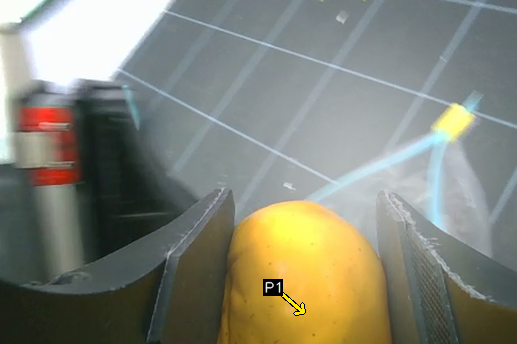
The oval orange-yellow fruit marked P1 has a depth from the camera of 114 millimeters.
